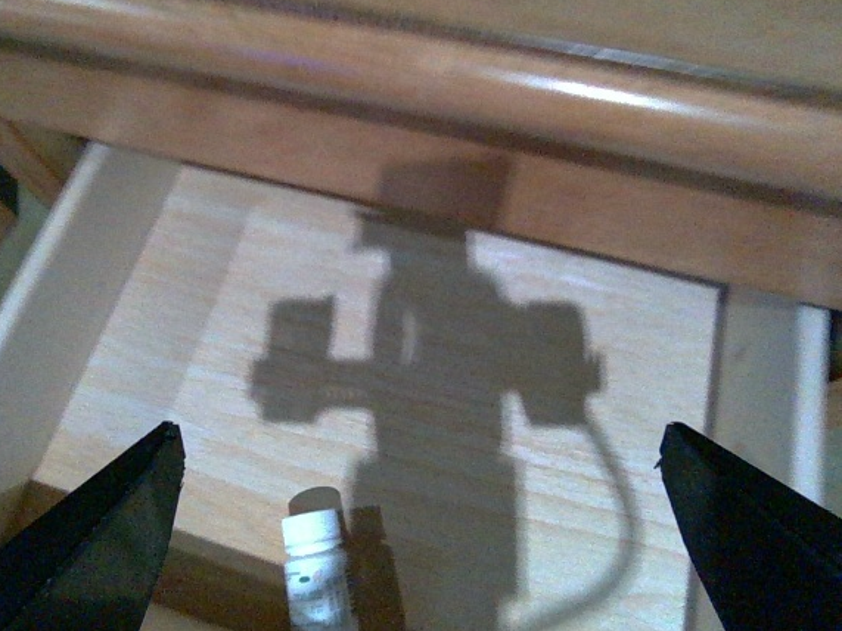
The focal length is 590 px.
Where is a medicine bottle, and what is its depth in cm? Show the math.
Position in the image: (319, 588)
Edges: (287, 584), (347, 577)
Apparent size = √((347 − 287)² + (584 − 577)²) = 60 px
True size ≈ 2.7 cm
Distance = focal length × true size / apparent size = 590 × 2.7 / 60 = 26.6 cm
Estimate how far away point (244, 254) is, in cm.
35.1
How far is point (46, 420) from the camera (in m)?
0.30
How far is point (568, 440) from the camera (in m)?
0.30
